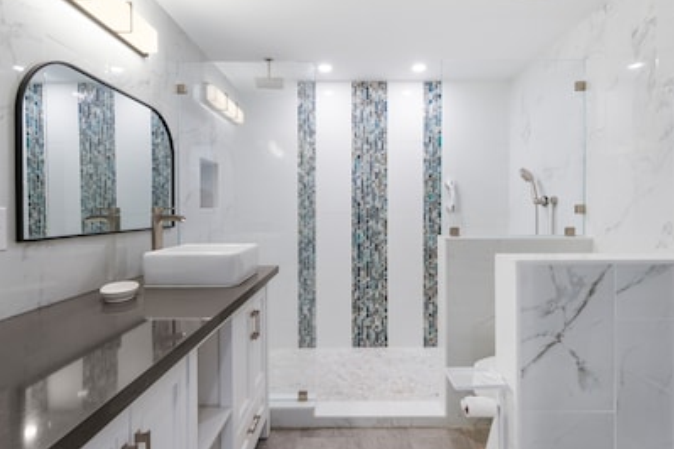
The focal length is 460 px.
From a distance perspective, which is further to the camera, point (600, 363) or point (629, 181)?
point (629, 181)

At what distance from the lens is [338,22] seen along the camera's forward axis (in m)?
2.54

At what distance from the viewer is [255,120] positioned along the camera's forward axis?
2807 mm

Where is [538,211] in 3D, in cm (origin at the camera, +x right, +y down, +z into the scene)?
(123, -8, 279)

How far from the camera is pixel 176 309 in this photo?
144cm

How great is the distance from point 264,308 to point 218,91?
4.55ft

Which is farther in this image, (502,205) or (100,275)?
(502,205)

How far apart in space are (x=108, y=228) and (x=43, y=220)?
1.29ft

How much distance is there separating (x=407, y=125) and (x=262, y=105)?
978mm

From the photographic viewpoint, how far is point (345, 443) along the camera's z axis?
240cm

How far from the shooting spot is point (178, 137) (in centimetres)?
268

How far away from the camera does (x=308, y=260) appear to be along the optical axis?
3.00 m

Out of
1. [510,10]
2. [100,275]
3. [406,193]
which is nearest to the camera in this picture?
[100,275]

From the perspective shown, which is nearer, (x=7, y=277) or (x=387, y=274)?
(x=7, y=277)

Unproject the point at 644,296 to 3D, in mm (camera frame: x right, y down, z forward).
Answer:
(959, 222, 1422)

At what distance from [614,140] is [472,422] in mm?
1691

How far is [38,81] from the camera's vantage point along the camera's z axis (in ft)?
4.88

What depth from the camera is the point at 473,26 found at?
8.54 feet

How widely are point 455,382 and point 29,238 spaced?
6.15ft

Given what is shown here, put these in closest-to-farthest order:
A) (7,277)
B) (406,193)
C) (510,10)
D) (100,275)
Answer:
(7,277)
(100,275)
(510,10)
(406,193)

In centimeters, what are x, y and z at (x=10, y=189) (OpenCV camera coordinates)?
(-98, -11, 141)

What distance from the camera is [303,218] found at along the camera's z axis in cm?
293

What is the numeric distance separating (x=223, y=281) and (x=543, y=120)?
217 centimetres
